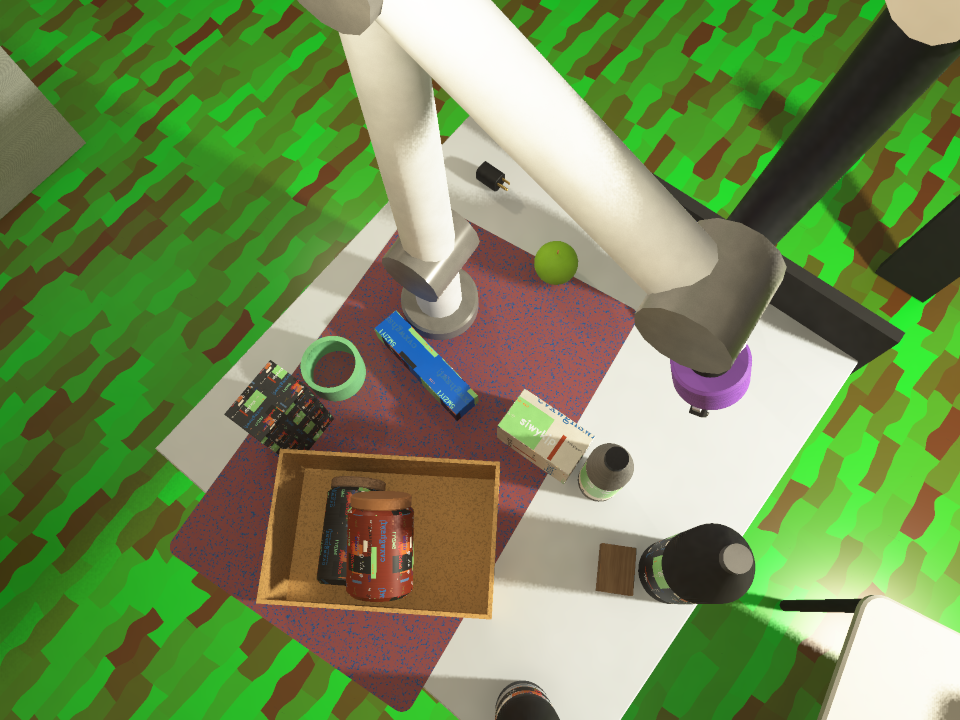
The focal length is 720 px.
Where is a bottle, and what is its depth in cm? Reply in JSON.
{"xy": [605, 472], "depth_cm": 92.9}
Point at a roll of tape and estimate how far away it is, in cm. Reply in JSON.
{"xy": [324, 349], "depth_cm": 113.0}
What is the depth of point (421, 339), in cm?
110.9
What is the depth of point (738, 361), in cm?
74.7
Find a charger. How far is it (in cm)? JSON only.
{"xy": [491, 177], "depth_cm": 121.1}
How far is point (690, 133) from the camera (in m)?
2.317
